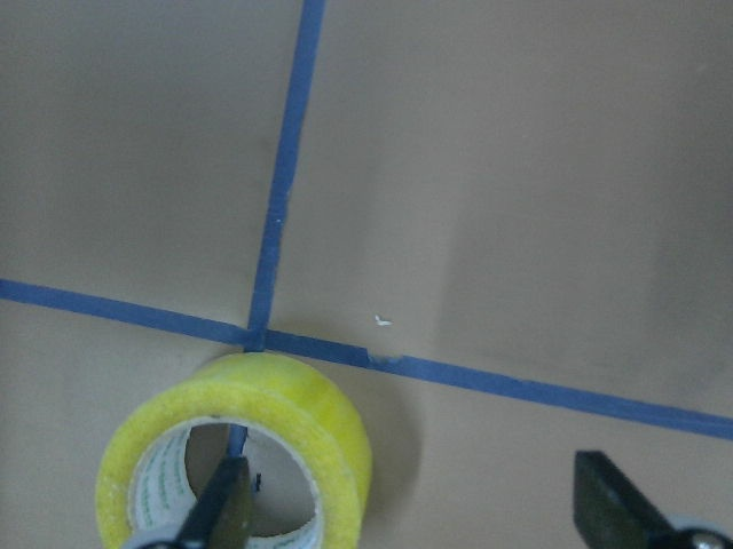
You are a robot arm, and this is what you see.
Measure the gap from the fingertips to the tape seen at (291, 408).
2.4 inches
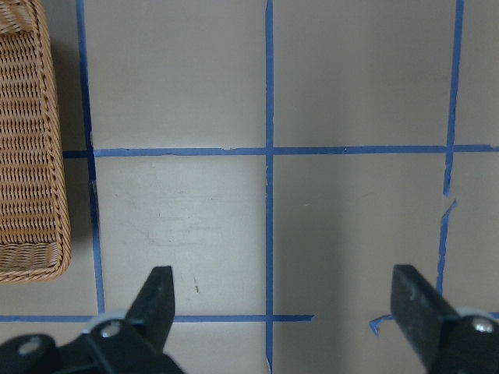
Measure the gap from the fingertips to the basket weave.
17.0 inches
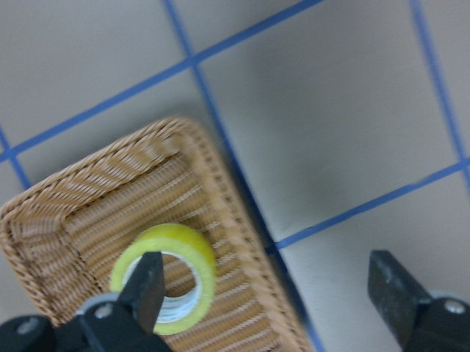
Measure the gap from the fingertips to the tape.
8.4 inches
